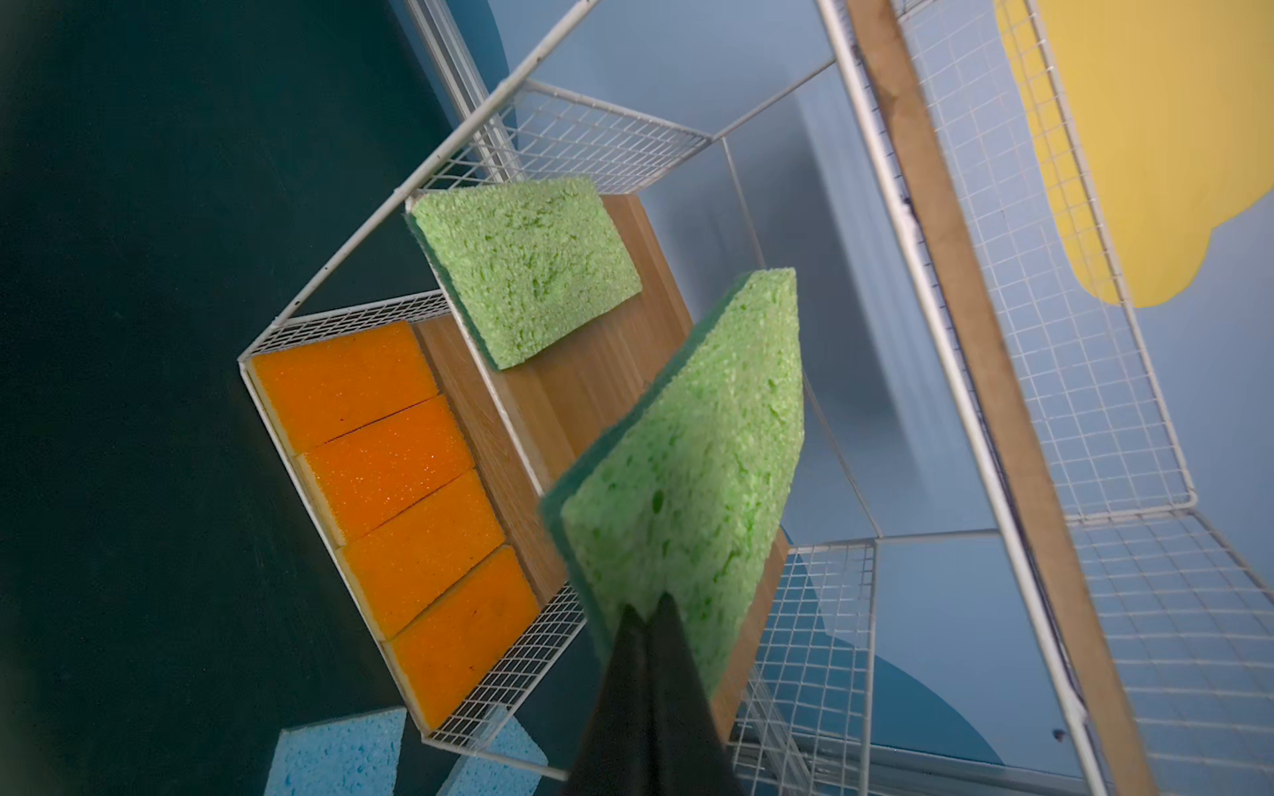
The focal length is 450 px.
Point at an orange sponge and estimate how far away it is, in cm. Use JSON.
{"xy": [418, 554], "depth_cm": 34.9}
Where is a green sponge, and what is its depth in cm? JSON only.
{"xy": [524, 247], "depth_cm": 20.1}
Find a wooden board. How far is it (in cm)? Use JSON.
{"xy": [878, 31], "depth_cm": 10.4}
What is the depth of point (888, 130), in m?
0.11
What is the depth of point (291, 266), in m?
0.37
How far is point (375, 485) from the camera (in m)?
0.34
